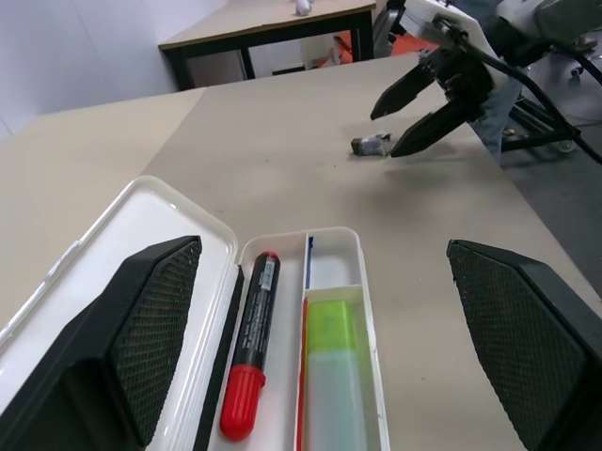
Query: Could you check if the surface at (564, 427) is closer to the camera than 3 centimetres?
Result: no
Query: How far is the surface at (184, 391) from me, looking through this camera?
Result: 19.1 centimetres
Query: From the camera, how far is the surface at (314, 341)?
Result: 21.0 centimetres
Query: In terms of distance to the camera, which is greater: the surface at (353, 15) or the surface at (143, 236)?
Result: the surface at (353, 15)
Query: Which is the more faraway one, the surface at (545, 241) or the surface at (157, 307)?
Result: the surface at (545, 241)
